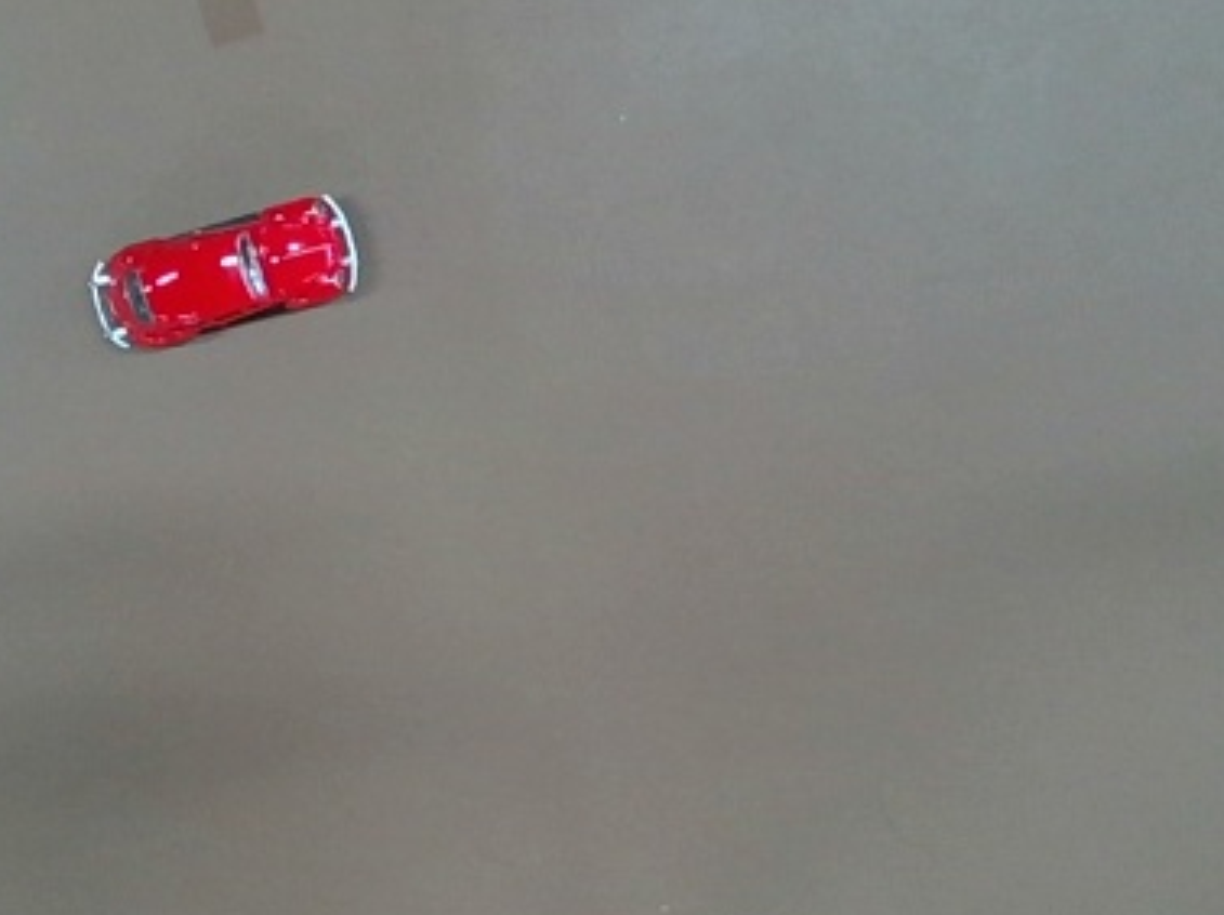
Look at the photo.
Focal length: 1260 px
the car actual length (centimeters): 12.1
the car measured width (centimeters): 4.2
